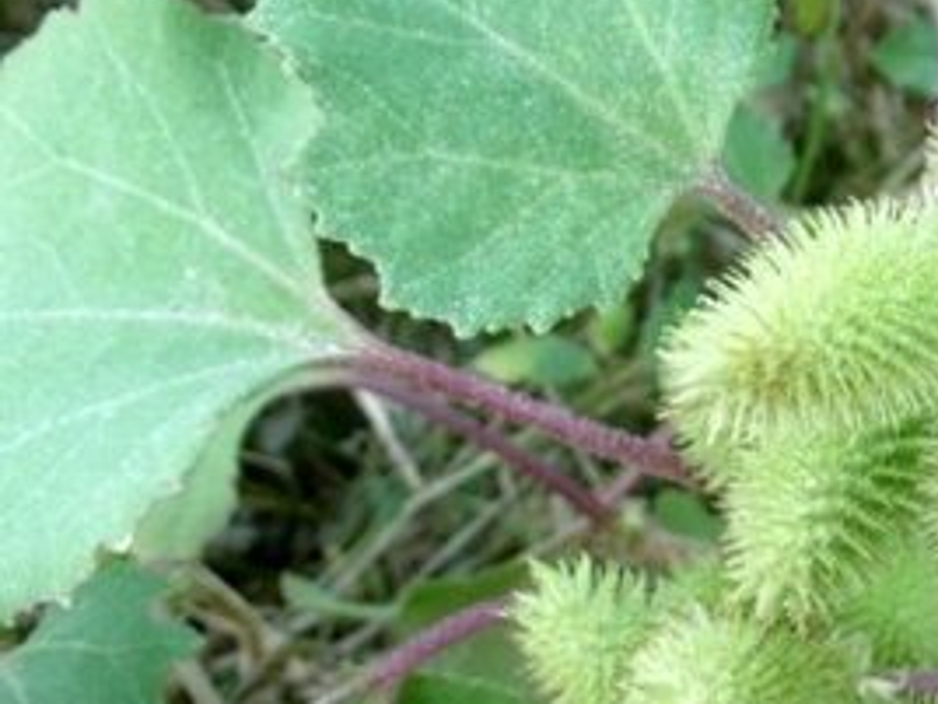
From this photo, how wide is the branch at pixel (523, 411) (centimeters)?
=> Looks like 0.2cm.
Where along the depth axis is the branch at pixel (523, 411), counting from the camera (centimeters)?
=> Roughly 29.9cm from the viewpoint.
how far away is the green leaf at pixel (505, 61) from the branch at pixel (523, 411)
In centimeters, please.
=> That's roughly 3.3cm.
